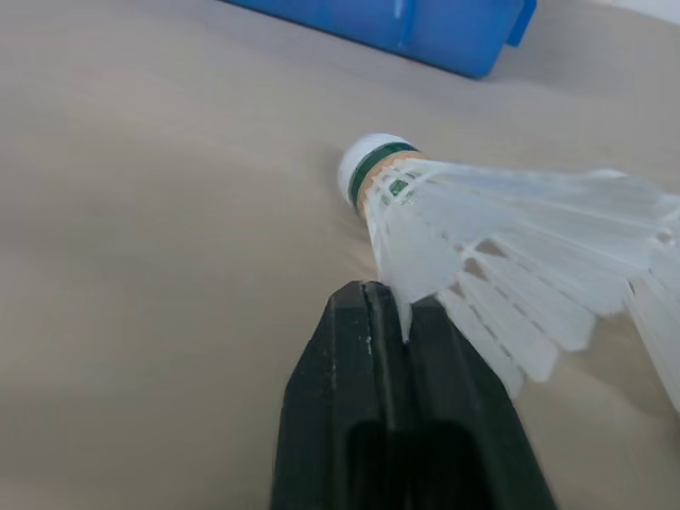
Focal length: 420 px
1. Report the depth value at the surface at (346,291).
Roughly 0.079 metres from the viewpoint.
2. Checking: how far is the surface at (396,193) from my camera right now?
Somewhere near 0.111 metres.
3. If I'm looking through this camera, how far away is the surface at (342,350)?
I'd estimate 0.064 metres.
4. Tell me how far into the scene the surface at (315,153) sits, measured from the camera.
Close to 0.143 metres.
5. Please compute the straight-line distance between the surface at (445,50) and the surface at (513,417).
Straight line: 0.196 metres.
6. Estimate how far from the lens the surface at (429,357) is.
Maybe 0.062 metres.
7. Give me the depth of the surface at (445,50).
I'd estimate 0.208 metres.
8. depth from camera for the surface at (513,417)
Roughly 0.062 metres.
